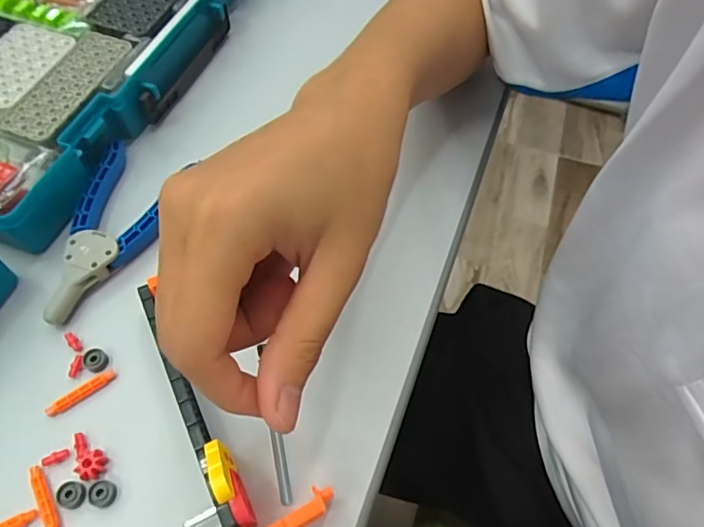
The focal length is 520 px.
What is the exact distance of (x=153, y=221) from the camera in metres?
0.326

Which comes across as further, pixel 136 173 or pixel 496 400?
pixel 496 400

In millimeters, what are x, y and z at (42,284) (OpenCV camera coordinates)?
(-190, 13, 320)

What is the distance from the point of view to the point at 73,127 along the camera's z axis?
0.326 meters

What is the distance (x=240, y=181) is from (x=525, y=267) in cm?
98.4

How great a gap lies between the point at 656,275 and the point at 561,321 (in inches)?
4.46

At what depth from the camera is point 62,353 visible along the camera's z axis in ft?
0.956

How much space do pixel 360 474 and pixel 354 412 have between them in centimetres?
3.2

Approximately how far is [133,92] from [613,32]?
0.298m

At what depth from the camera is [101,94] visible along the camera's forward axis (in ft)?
1.113

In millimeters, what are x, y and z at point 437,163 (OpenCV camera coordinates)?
(61, -71, 372)

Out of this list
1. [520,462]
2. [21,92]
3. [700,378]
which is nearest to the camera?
[700,378]

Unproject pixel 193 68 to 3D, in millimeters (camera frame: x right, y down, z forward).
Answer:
(-122, -151, 403)

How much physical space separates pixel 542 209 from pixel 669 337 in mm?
953

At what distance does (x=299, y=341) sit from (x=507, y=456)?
0.314m

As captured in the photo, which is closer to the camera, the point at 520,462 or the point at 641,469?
the point at 641,469

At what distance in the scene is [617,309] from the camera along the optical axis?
282 mm

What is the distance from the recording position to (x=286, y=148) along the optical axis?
0.575ft

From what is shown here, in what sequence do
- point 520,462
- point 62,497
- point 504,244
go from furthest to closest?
1. point 504,244
2. point 520,462
3. point 62,497

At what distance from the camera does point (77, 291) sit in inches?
11.97

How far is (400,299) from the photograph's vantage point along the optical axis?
12.46 inches

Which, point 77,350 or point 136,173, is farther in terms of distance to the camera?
point 136,173

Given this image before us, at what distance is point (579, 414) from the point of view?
13.93 inches
